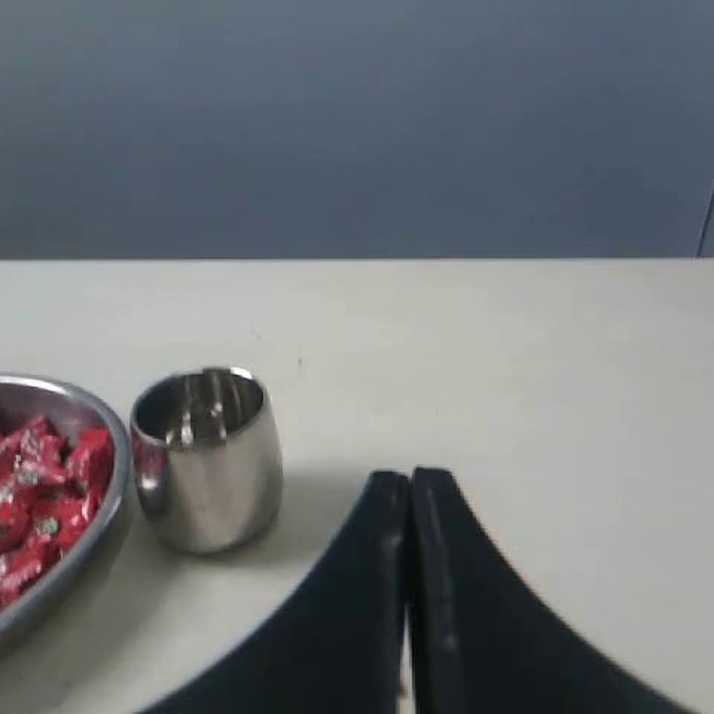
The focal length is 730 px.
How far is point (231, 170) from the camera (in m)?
0.916
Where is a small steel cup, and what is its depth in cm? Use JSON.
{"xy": [206, 446], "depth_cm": 34.4}
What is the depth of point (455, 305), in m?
0.628
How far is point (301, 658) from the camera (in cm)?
6.7
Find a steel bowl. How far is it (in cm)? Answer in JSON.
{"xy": [21, 394], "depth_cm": 45.8}
